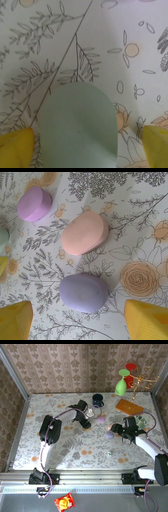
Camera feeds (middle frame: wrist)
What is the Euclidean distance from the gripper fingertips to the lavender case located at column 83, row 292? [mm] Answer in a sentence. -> The Euclidean distance from the gripper fingertips to the lavender case located at column 83, row 292 is 61 mm.
